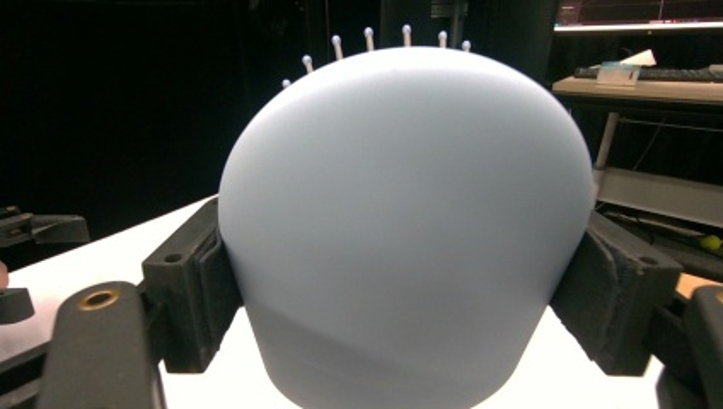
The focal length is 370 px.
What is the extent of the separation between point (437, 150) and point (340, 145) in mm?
17

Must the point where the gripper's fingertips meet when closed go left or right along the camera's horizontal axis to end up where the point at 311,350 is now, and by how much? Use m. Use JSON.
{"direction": "left", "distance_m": 0.020}

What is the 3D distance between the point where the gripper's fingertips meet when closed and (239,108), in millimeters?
1405

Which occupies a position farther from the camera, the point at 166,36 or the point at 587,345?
the point at 166,36

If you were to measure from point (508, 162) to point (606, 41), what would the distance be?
1.772m

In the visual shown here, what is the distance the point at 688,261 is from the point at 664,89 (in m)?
0.948

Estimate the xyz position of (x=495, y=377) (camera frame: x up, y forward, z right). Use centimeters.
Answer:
(-4.3, 9.2, 3.4)

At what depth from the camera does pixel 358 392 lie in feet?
0.290

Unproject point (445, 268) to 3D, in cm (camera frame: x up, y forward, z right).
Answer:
(-1.3, 7.4, 1.7)

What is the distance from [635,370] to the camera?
0.074 metres

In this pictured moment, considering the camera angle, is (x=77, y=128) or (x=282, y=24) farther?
(x=282, y=24)

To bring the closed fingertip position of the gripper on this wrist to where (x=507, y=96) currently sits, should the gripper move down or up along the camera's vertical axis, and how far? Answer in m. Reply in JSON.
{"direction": "up", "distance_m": 0.025}

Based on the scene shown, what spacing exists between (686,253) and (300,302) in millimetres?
2067

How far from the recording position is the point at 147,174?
1.179 m

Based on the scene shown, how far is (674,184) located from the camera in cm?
133.7

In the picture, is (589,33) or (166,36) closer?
(166,36)

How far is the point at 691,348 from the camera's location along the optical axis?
60 millimetres

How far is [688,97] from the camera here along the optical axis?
0.870m

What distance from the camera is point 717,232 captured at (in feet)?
5.220

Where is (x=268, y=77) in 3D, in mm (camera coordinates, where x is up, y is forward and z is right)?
(497, 1450, -361)

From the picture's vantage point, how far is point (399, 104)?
63 millimetres

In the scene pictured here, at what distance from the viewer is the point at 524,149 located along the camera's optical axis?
2.63 inches

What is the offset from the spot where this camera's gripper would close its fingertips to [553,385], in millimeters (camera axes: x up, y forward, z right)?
(-128, 160, 133)

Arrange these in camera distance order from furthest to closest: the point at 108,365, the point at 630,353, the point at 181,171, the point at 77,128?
the point at 181,171
the point at 77,128
the point at 630,353
the point at 108,365

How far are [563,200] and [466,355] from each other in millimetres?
41

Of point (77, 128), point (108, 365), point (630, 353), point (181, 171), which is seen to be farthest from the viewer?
point (181, 171)

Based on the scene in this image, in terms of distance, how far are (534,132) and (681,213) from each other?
1731 mm
